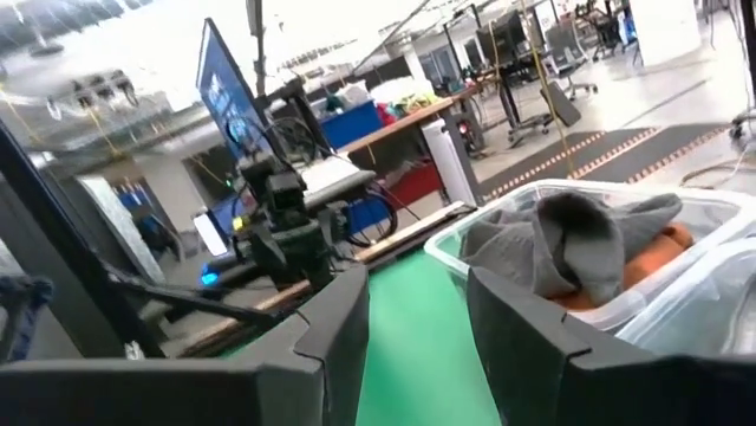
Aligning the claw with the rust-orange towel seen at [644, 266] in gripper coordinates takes 177 mm to the right and 73 mm down.
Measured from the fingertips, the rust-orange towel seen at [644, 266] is 239 mm away.
